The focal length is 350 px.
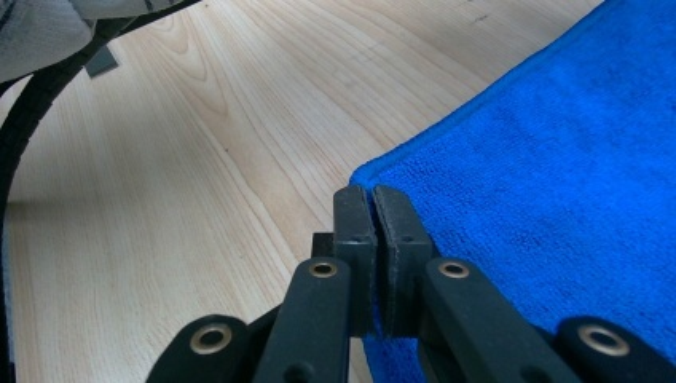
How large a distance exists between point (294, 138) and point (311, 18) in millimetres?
114

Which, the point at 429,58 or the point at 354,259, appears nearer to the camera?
the point at 354,259

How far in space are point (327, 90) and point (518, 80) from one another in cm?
10.3

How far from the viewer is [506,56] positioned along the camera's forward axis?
204 millimetres

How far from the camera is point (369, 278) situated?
0.08 meters

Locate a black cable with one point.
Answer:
(31, 120)

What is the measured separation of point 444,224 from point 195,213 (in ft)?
0.39

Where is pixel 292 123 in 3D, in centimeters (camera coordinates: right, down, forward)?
(-2.5, -3.8, 19.6)

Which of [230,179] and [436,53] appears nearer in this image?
[230,179]

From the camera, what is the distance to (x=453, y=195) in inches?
5.50

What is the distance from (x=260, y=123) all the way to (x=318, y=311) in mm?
158

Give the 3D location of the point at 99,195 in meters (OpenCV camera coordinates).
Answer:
(-0.128, 0.002, 0.185)

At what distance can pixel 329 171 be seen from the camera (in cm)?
17.5

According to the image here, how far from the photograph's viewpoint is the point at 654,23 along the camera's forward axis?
0.597ft

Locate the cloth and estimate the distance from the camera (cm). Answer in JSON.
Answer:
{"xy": [558, 184], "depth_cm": 13.7}

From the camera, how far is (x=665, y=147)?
14.0 cm

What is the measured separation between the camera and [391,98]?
0.20 meters

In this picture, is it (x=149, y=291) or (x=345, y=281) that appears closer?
(x=345, y=281)

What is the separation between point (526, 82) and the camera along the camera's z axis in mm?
173
